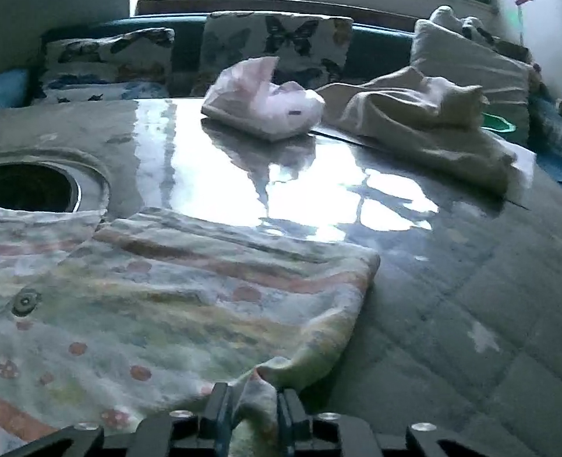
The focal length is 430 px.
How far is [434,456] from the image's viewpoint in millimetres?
69

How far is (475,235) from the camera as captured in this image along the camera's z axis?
30.6 centimetres

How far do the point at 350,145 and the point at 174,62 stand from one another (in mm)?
1558

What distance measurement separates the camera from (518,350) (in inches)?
8.00

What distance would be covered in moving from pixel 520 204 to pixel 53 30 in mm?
2123

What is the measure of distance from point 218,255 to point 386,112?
1.008 feet

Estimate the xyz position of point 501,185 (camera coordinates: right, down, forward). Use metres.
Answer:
(0.208, -0.046, 0.373)

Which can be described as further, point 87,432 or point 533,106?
point 533,106

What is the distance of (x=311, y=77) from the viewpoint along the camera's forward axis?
1728 mm

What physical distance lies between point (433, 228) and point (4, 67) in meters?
2.313

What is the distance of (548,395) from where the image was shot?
17.7cm

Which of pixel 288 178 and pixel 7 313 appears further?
pixel 288 178

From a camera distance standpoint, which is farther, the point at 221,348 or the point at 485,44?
the point at 485,44

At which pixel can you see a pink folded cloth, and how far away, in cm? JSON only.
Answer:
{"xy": [265, 101], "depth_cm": 41.5}

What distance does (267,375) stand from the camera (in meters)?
0.150

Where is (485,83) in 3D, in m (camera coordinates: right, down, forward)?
(0.899, -0.664, 1.685)

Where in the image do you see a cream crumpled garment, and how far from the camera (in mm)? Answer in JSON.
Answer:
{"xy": [428, 127], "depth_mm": 450}

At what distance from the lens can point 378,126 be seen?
0.440 meters

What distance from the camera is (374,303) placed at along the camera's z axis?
0.228 meters
